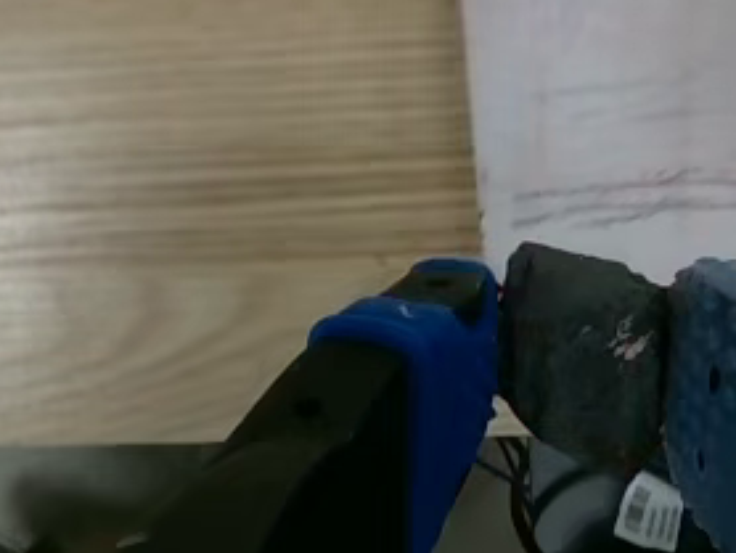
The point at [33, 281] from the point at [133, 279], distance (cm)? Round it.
2
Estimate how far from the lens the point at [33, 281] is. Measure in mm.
179
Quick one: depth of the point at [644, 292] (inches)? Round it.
5
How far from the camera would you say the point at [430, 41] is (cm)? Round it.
15
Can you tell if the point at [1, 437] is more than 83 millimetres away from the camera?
Yes.
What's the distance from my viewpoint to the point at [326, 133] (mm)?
159
